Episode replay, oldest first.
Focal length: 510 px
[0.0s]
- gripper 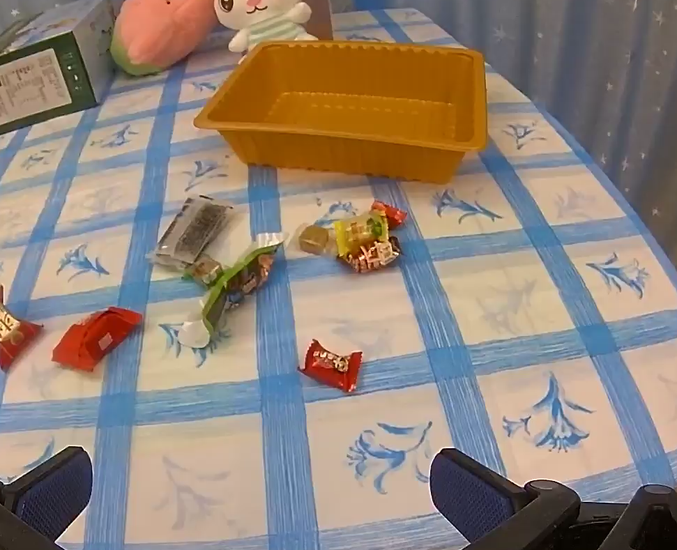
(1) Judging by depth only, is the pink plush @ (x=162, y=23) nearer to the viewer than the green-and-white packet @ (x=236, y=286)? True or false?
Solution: false
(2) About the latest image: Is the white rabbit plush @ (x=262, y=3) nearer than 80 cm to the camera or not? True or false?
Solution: true
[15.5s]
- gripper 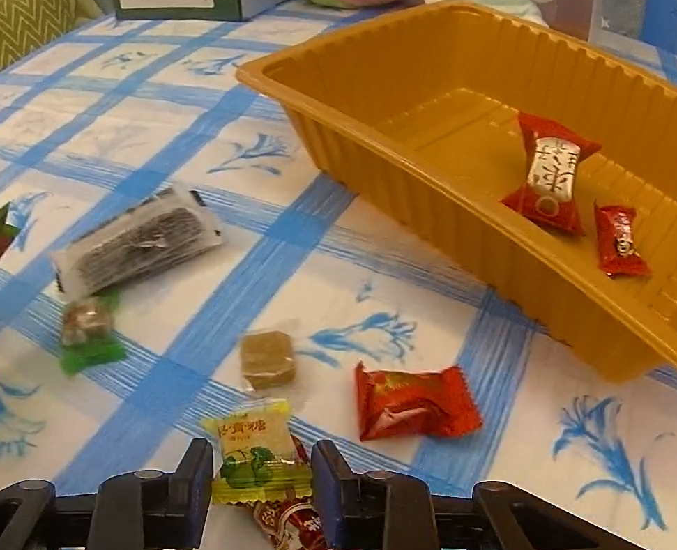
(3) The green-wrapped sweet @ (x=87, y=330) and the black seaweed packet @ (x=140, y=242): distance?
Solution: Looks like 5.3 cm.
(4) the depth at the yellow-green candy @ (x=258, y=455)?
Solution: Roughly 13.2 cm from the viewpoint.
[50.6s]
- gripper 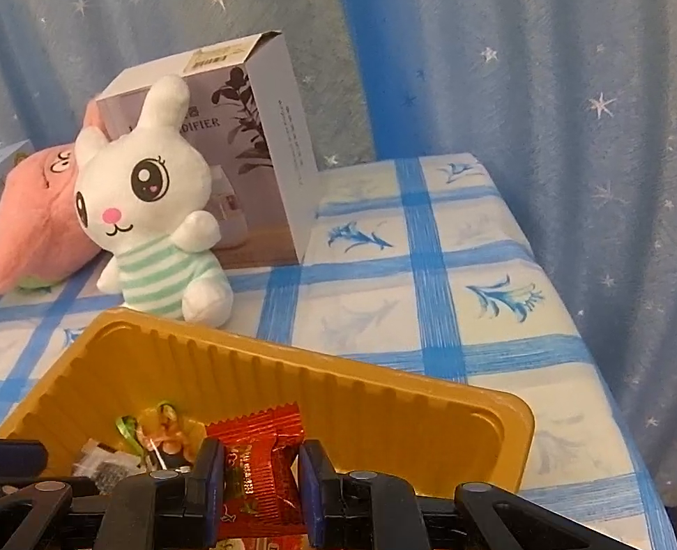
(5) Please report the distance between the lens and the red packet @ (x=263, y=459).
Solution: Around 13.3 cm.
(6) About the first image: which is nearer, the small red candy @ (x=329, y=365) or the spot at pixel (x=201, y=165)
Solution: Looks like the small red candy @ (x=329, y=365).
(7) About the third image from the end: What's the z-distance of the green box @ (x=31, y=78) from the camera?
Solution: Estimated at 62.5 cm.
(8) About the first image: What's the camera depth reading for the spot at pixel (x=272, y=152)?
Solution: About 50.2 cm.
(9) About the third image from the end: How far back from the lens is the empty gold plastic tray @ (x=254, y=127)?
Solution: 46.3 cm, roughly.
